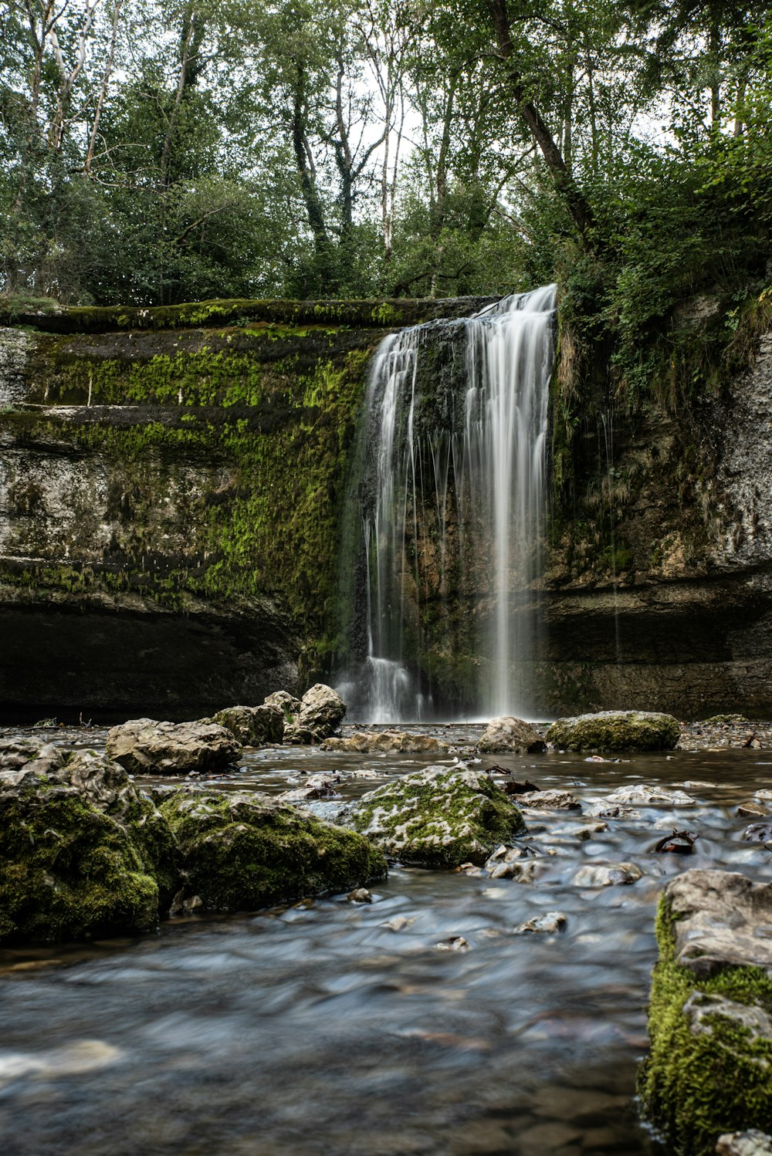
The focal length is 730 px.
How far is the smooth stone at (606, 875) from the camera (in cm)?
307.8
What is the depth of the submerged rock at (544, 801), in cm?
448.8
